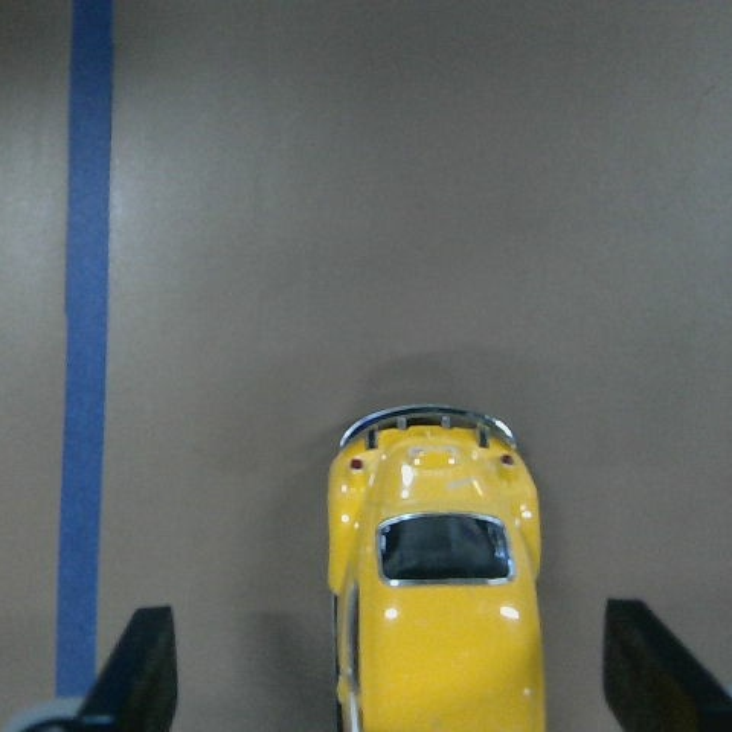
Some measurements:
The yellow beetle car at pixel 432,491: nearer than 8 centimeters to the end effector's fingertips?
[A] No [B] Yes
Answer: B
